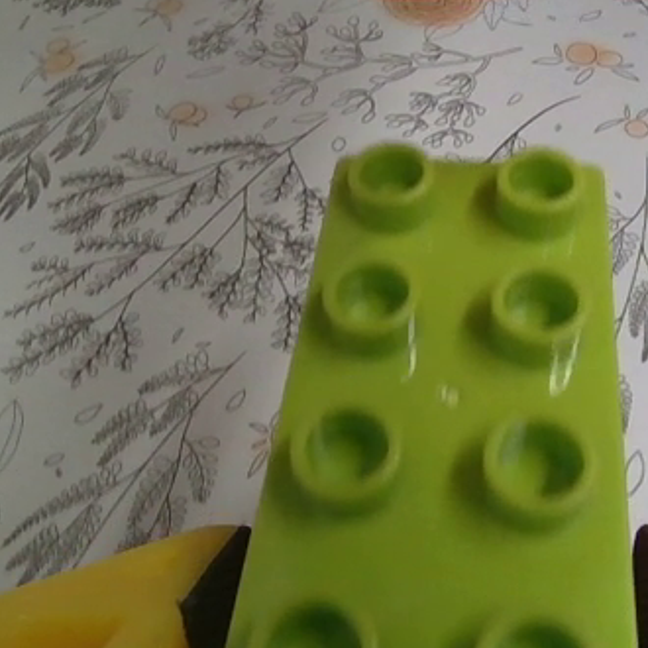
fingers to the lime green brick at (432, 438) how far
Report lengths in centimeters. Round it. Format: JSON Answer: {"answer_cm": 3}
